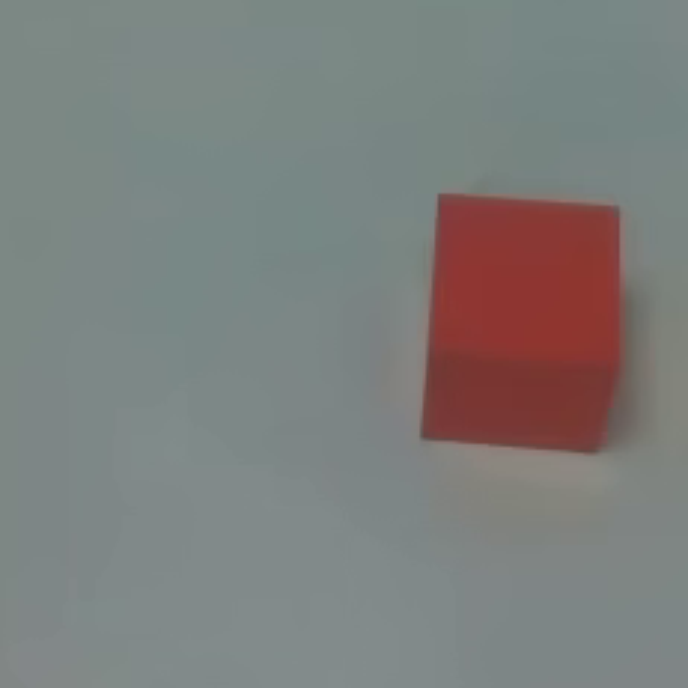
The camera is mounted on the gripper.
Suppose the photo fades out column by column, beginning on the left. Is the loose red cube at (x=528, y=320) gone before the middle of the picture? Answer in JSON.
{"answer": "no"}
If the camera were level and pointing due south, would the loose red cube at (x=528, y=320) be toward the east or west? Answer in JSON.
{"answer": "west"}
